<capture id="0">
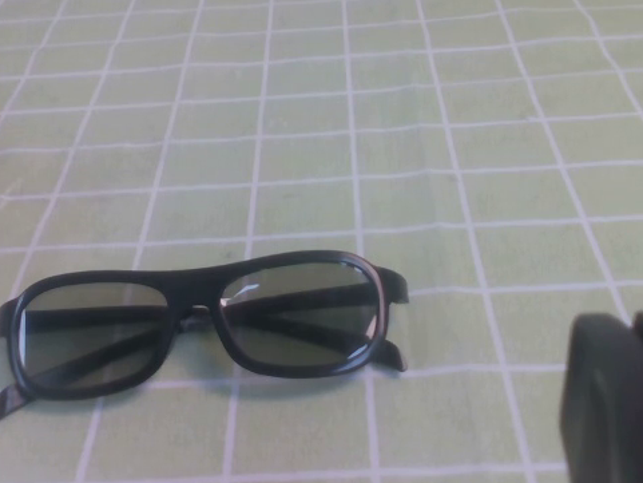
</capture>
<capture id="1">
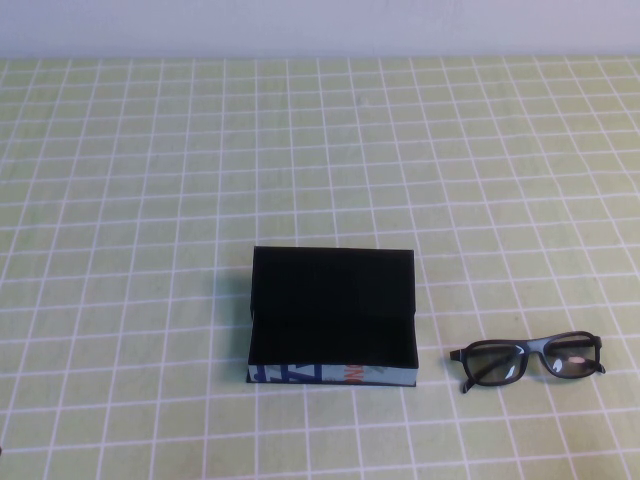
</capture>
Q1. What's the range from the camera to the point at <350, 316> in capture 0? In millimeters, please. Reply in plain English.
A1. Along the camera's viewing axis, the point at <350, 316> in capture 0 is 304 mm out.

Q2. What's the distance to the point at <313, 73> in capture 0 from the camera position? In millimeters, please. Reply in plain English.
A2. The distance from the camera to the point at <313, 73> in capture 0 comes out to 475 mm.

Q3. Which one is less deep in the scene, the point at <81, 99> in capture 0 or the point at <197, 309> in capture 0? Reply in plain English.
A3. The point at <81, 99> in capture 0 and the point at <197, 309> in capture 0 differ in depth, and the closer of them is the point at <197, 309> in capture 0.

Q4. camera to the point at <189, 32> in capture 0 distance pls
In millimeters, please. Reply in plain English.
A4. The point at <189, 32> in capture 0 lies at roughly 528 mm from the camera.

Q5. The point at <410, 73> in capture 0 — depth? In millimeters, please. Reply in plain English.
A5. The camera is separated from the point at <410, 73> in capture 0 by 466 mm.

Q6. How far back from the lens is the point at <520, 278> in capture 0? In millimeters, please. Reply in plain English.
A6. Measured from the camera, the point at <520, 278> in capture 0 is 330 mm away.

